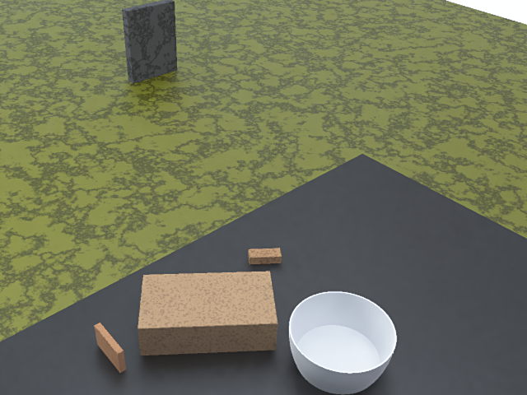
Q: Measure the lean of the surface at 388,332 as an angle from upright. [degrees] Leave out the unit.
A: 7
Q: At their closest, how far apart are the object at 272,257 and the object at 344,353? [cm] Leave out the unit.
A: 15.0
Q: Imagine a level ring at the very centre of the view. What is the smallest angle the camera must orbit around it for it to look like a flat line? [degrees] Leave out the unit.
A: 35
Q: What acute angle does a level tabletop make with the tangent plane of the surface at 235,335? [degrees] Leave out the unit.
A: 90
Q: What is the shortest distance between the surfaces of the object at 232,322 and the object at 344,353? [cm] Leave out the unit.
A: 1.7
